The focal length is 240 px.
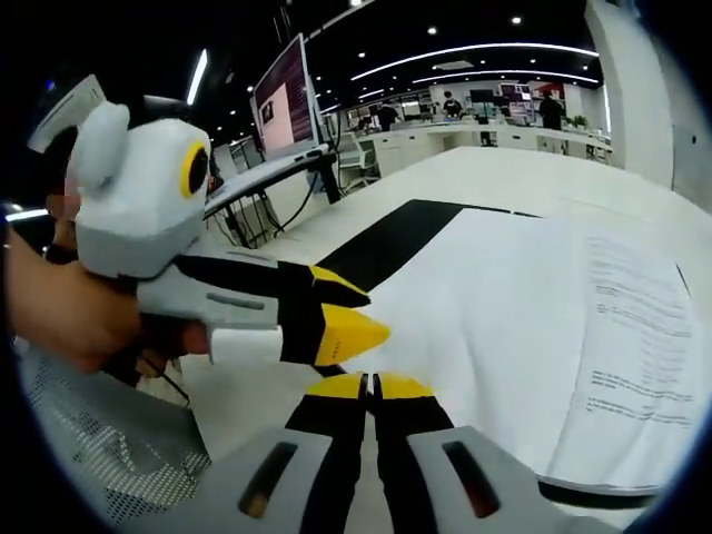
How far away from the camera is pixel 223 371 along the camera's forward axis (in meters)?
0.180

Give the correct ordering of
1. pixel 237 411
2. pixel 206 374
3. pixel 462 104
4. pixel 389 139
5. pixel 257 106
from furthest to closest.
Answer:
pixel 462 104
pixel 389 139
pixel 257 106
pixel 206 374
pixel 237 411

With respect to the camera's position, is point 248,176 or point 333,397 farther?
point 248,176

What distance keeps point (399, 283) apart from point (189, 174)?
0.621ft

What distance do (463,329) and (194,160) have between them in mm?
189

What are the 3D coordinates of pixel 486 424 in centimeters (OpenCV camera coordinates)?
(6.5, 8.0, 9.3)

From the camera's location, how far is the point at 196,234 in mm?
112

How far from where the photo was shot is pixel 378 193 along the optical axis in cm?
49.7

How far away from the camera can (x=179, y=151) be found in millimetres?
63

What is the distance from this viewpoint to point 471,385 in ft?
0.382

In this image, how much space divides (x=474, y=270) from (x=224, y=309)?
20.0cm

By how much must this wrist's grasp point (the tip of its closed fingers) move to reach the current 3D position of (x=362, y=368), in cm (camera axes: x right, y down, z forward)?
(-0.6, 0.4, 2.7)

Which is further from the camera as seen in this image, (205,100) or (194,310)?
(205,100)

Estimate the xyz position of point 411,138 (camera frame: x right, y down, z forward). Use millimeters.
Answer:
(499, -1452, 2213)

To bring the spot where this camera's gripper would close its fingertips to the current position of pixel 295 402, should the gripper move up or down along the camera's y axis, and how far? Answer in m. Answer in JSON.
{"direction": "down", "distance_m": 0.030}

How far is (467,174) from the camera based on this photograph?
48.8 centimetres

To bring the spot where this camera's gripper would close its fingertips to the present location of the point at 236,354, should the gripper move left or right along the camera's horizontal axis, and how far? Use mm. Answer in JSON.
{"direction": "left", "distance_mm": 57}

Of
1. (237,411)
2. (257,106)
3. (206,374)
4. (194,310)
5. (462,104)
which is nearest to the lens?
(194,310)

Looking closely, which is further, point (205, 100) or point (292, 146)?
point (205, 100)

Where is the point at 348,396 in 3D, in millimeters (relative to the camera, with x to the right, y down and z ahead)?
(-6, 48, 82)

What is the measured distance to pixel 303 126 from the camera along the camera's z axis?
14.22 inches

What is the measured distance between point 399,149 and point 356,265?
8.265ft

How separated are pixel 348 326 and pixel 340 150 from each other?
134.19 inches

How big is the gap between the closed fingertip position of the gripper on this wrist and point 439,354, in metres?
0.049

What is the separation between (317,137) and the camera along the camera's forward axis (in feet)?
1.143

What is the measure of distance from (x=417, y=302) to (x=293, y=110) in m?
0.424

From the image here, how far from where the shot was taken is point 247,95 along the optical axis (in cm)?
335.7
